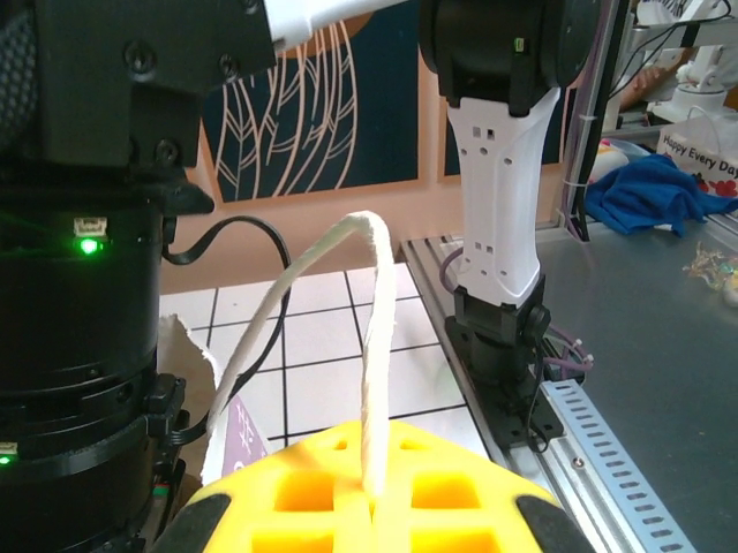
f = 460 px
[INFO] depth at the point at column 378, row 425: 0.07 metres
[INFO] the point at column 439, row 392 camera distance: 0.52 metres
[INFO] farthest of the point at column 471, row 148 and the point at column 384, row 127: the point at column 384, row 127
[INFO] camera depth of the point at column 415, row 46: 0.62 metres
[INFO] the point at column 294, row 227 compared to the point at column 464, row 148, nearer: the point at column 464, row 148
[INFO] distance from the point at column 415, row 46 to the point at column 378, row 425: 0.65 metres
